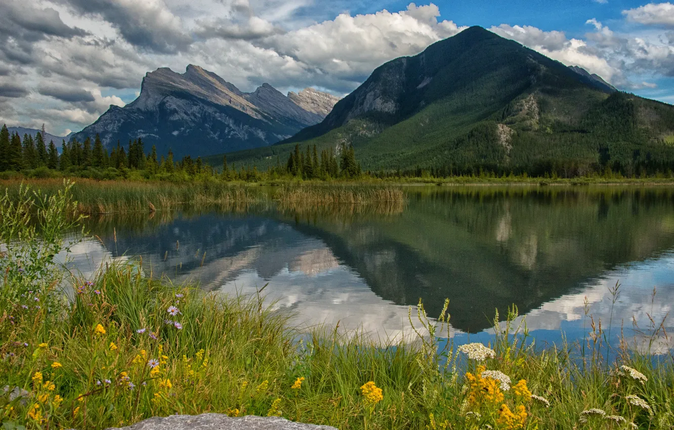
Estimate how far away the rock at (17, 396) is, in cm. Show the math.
Edges: (0, 391), (30, 397)
True span ≈ 20.7 cm
Span in the image = √((30 - 0)² + (397 - 391)²) = 31 px
Focal length ≈ 450 px
Distance = focal length × true span / span in the image = 450 × 20.7 / 31 = 300.5 cm
